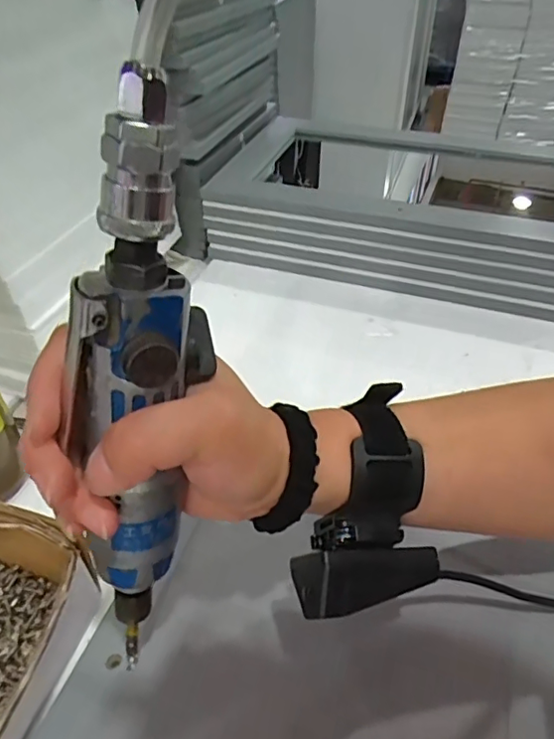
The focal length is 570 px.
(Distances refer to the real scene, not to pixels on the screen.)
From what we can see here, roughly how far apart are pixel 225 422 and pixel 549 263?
0.467 meters

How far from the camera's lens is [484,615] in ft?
1.104

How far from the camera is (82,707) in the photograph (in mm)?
299

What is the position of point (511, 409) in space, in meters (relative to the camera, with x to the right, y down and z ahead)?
(0.119, 0.020, 0.286)

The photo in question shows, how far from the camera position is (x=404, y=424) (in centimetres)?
27.2

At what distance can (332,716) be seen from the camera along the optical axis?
0.295 meters

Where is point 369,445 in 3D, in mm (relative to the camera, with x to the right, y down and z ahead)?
(43, 35, 260)

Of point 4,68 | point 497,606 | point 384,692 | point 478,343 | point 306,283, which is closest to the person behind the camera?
point 384,692

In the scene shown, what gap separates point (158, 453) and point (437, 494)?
0.473 ft

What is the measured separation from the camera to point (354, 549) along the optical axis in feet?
0.874

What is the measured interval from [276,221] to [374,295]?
0.137 meters

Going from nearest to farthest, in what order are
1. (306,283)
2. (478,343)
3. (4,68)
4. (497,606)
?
(497,606)
(4,68)
(478,343)
(306,283)

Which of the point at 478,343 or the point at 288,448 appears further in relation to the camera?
the point at 478,343

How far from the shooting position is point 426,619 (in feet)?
1.092

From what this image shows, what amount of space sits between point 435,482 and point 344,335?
308mm

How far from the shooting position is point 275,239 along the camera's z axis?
0.636 metres

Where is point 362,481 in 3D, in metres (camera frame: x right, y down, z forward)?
(0.039, 0.051, 0.256)

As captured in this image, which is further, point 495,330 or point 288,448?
point 495,330

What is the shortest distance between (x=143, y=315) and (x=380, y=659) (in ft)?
0.796

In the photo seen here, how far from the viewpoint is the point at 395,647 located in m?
0.320

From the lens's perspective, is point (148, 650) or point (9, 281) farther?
point (9, 281)

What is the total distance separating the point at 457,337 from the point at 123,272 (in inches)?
17.35

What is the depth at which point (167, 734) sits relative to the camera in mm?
291
